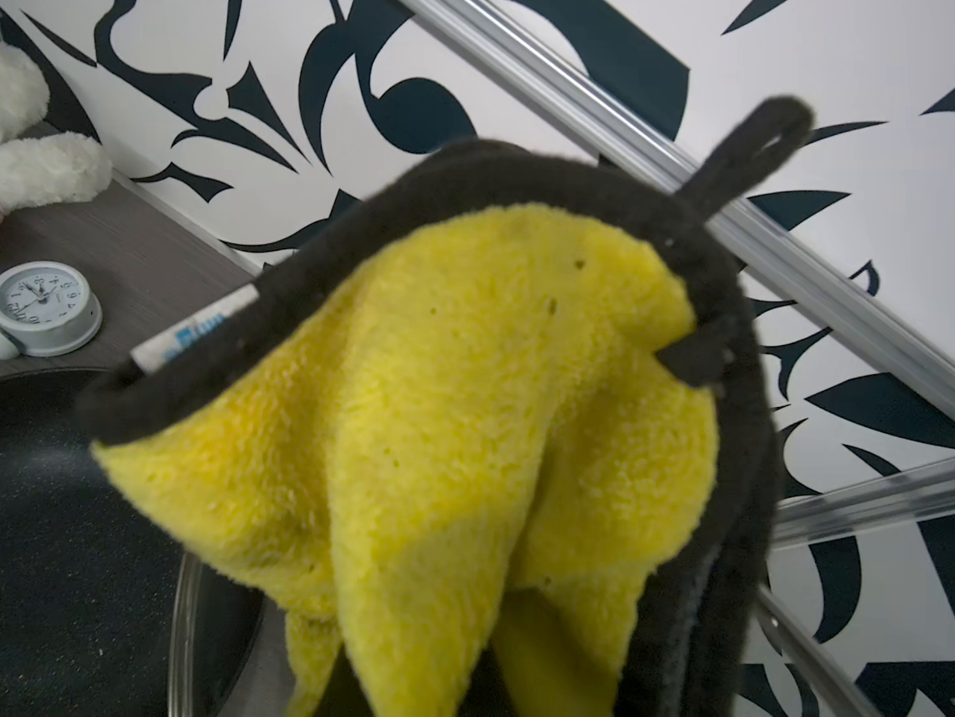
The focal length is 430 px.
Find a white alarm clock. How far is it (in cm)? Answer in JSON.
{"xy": [40, 311], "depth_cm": 43.6}
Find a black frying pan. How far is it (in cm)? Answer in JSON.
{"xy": [6, 578], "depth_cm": 35.3}
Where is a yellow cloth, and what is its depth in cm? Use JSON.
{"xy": [462, 446], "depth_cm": 6.8}
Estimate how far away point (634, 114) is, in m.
0.36
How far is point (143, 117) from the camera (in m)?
0.55
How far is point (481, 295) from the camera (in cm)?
6.6
